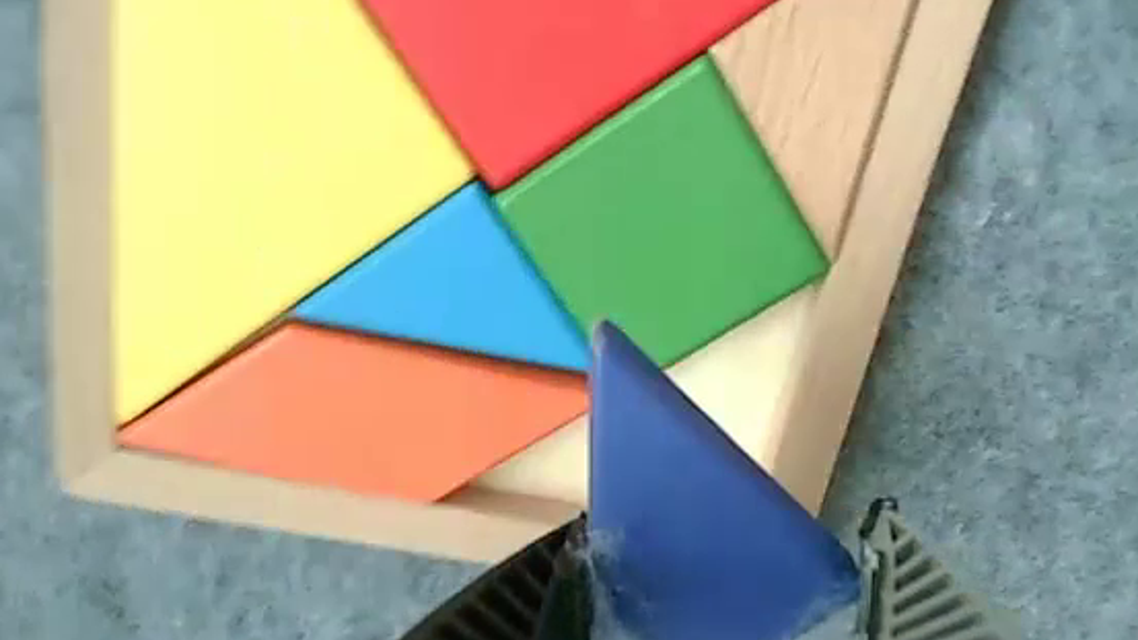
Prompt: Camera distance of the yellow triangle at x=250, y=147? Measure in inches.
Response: I'd estimate 5.0 in.

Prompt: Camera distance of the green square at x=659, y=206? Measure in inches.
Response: I'd estimate 5.2 in.

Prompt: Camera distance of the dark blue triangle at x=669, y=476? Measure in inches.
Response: I'd estimate 4.5 in.

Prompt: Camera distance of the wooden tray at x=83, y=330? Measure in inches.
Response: I'd estimate 5.4 in.

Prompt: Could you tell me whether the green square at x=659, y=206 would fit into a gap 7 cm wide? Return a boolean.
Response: True

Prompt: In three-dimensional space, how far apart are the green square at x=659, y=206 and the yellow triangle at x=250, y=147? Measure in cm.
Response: Roughly 5.6 cm in a straight line.

